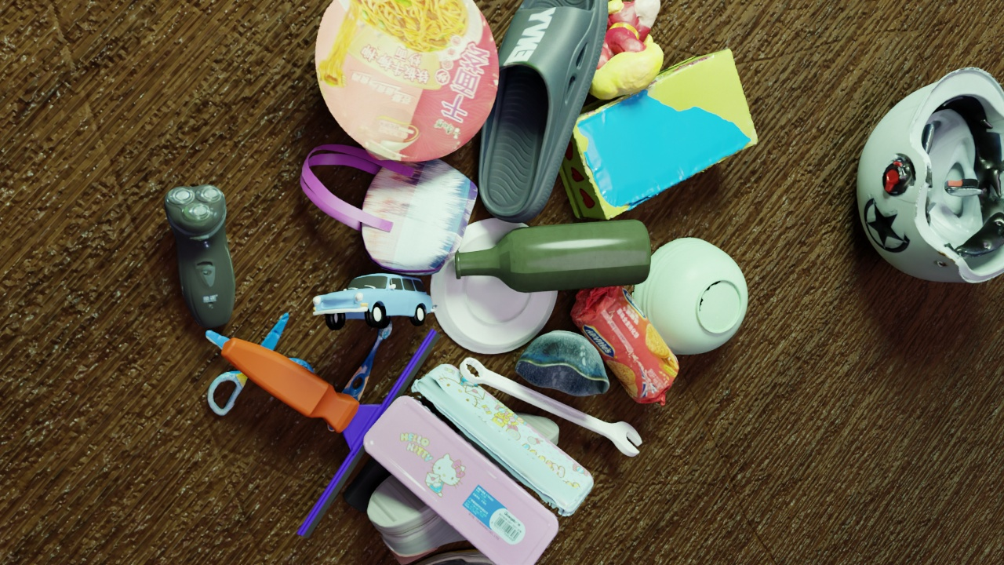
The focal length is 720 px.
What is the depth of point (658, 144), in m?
0.786
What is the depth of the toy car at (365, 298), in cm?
70.9
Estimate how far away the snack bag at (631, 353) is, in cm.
85.4
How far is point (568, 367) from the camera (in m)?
0.796
